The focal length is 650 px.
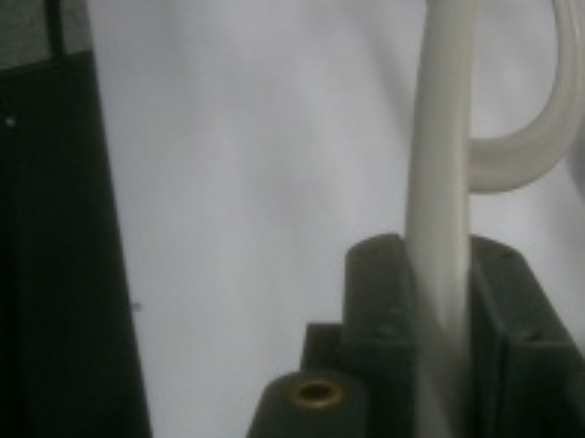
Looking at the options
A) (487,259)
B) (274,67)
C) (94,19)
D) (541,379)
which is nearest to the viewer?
(541,379)

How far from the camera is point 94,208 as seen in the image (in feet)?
1.10

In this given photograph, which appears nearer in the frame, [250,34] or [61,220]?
[250,34]

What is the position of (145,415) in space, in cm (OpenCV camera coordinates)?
(-4.8, 6.5, 21.9)

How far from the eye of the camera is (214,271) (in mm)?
237

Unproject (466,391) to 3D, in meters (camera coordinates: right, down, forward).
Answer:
(0.023, 0.023, 0.083)

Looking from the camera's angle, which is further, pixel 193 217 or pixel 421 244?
pixel 193 217

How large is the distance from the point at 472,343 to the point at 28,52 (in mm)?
1165

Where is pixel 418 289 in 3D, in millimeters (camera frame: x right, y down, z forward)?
(19, 10, 95)

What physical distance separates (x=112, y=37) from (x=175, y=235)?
4.01 inches

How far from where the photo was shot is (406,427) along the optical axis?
75 mm

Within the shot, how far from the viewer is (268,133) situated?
0.853 feet

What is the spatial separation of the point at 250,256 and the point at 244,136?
0.170 ft

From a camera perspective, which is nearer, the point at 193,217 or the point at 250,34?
the point at 193,217

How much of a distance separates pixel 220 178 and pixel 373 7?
0.335 ft

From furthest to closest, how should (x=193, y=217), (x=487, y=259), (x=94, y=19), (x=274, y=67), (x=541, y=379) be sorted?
(x=94, y=19) → (x=274, y=67) → (x=193, y=217) → (x=487, y=259) → (x=541, y=379)

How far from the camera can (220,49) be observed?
282mm

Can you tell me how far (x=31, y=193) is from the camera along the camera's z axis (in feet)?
1.13

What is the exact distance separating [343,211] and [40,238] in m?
0.17

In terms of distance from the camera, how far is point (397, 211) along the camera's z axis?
237 millimetres

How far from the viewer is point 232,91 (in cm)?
27.2

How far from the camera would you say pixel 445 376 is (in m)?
0.09

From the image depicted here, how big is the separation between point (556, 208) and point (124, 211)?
0.524 ft
